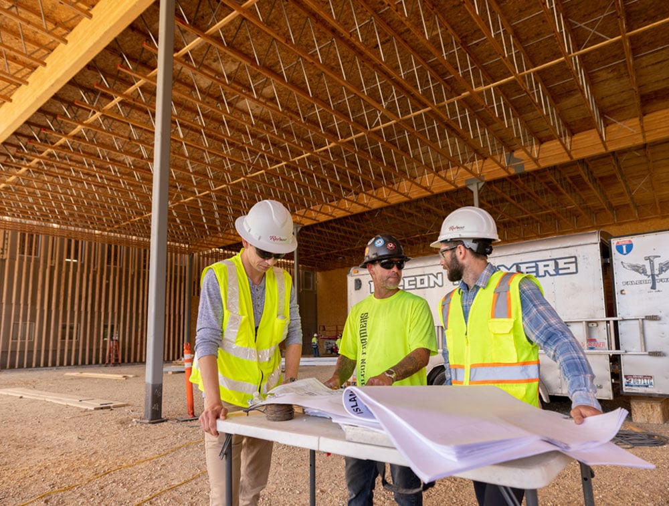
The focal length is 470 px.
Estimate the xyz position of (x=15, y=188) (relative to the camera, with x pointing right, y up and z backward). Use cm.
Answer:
(-1122, 228, -1641)

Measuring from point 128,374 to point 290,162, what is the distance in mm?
9527

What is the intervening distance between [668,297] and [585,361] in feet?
20.2

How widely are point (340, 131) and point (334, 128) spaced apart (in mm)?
261

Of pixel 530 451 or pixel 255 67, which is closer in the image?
pixel 530 451

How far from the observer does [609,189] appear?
17.9 metres

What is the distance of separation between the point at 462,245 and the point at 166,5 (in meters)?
7.78

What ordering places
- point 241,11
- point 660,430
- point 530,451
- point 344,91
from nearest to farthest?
point 530,451
point 660,430
point 241,11
point 344,91

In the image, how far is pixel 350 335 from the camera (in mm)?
3244

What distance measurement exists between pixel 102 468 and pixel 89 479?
14.1 inches

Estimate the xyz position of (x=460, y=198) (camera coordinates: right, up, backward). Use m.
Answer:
(5.18, 2.25, -19.16)

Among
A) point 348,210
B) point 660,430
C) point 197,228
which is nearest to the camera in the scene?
point 660,430

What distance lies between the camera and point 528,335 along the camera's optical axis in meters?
2.24

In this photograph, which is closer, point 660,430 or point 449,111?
point 660,430

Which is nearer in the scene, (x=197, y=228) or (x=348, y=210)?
(x=348, y=210)

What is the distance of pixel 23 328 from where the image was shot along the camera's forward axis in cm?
2038

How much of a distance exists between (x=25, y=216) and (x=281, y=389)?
2152 centimetres

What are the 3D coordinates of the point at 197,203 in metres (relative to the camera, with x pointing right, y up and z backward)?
(-5.32, 1.92, -18.12)

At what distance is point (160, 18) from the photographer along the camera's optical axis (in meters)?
8.12

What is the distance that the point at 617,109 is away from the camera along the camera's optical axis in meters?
12.0

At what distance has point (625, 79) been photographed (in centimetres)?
1078

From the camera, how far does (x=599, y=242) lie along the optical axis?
7332 millimetres

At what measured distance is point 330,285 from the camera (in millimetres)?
32719
